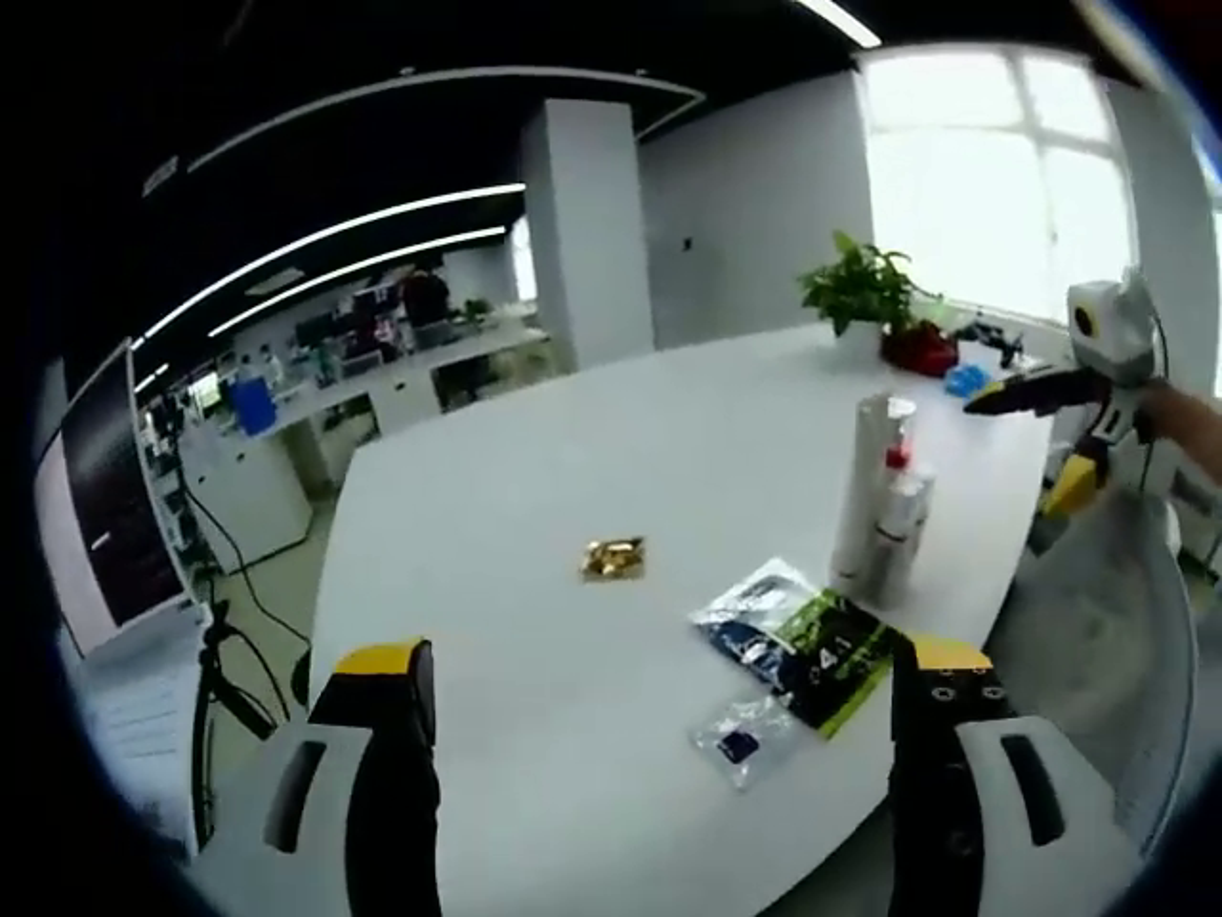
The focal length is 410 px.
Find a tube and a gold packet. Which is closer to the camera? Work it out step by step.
Tube: pixel (873, 480), depth ≈ 26.8 cm
Gold packet: pixel (615, 560), depth ≈ 42.0 cm
Compare the depths: 26.8 < 42.0
Closer to the camera: tube
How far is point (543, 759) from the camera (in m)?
0.226
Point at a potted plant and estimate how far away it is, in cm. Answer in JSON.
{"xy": [865, 289], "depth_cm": 91.4}
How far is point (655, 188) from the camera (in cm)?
292.1
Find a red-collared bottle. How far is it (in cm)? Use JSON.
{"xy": [905, 512], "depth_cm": 26.1}
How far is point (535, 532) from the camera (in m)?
0.485
